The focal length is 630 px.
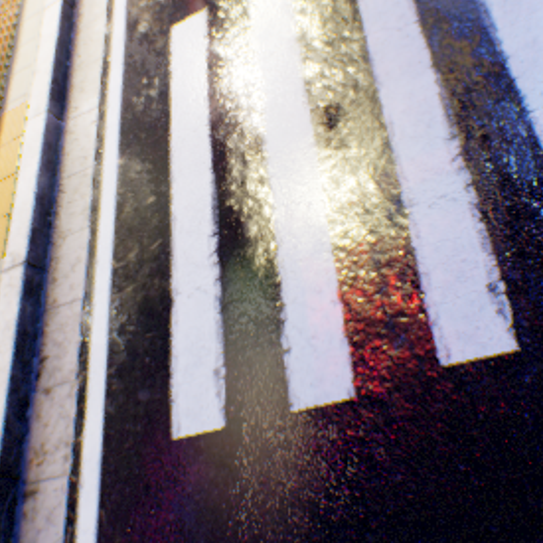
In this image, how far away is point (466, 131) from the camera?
3.22 meters

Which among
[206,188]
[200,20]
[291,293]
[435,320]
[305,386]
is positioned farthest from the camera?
[200,20]

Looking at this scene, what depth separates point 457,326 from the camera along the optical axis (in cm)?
292

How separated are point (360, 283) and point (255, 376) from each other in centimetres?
73

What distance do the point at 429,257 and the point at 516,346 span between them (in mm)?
573

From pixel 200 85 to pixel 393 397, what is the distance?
2626mm

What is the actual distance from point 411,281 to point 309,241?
0.64 meters

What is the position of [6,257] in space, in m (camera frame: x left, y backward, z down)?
(1.90, -4.48, -0.12)

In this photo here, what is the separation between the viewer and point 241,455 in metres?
3.25

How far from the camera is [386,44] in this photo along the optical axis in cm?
369

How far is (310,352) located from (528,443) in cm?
106

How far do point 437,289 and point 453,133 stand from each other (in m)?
0.85

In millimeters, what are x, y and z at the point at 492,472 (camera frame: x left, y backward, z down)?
(-872, -2659, 776)

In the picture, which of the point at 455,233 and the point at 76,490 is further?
the point at 76,490

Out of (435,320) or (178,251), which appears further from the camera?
(178,251)

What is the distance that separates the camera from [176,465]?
11.2ft

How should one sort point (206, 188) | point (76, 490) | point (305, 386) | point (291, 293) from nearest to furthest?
point (305, 386), point (291, 293), point (76, 490), point (206, 188)

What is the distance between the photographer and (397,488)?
282cm

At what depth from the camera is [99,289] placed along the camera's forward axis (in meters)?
4.19

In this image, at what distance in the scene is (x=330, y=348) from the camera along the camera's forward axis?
126 inches

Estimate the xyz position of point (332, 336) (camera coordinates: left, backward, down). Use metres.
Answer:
(-0.30, -3.21, 0.30)

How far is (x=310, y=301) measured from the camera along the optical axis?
335 cm

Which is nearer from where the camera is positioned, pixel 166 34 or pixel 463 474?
pixel 463 474
